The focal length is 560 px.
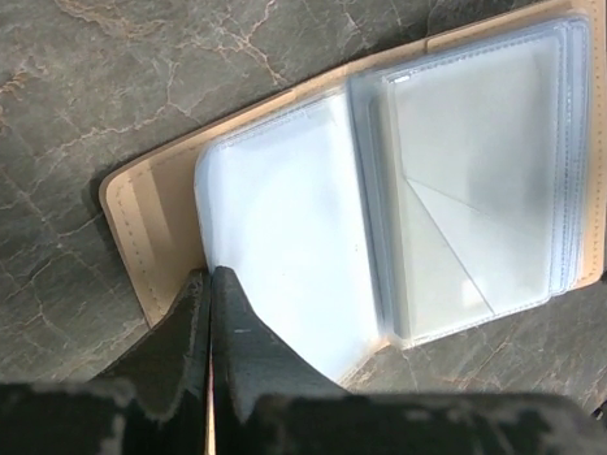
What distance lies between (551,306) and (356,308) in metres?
0.138

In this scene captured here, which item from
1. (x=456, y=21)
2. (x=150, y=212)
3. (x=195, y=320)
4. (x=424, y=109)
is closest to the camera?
(x=195, y=320)

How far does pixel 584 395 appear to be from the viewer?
34.1cm

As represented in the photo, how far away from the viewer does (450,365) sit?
245mm

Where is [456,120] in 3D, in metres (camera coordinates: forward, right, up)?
(0.165, 0.042, 0.030)

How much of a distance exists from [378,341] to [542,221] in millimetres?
65

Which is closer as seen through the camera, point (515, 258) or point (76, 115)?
point (76, 115)

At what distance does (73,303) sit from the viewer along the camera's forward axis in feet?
0.431

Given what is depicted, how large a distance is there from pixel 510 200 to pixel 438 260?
0.093 feet

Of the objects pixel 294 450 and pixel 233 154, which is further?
pixel 233 154

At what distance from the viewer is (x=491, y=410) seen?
3.5 centimetres

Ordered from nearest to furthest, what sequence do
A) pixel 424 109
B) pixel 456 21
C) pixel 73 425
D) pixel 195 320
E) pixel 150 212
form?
pixel 73 425, pixel 195 320, pixel 150 212, pixel 424 109, pixel 456 21

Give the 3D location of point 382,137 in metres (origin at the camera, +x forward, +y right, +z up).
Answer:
(0.160, 0.021, 0.025)

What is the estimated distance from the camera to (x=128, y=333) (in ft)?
0.472

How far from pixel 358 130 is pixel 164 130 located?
57mm

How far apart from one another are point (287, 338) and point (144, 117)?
80 millimetres

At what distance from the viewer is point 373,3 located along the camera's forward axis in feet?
0.520

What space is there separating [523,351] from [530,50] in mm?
161

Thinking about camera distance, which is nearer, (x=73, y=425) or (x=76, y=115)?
(x=73, y=425)

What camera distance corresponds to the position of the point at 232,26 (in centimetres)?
13.4

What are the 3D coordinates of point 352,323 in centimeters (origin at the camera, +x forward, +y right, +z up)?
(18.6, 1.5, -3.1)

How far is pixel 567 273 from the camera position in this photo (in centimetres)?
20.2

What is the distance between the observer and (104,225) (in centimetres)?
13.0
